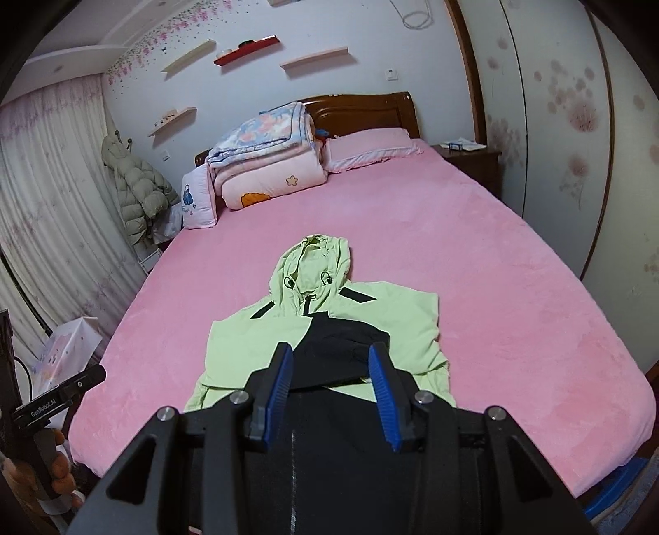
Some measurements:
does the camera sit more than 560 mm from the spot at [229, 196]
Yes.

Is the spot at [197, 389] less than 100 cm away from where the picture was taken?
Yes.

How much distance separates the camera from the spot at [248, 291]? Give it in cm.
Approximately 81.2 cm.

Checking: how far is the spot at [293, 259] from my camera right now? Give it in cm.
Approximately 79.3 cm.

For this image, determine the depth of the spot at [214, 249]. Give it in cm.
Approximately 113.8 cm.

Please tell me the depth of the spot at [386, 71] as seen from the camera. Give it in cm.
Approximately 135.8 cm.

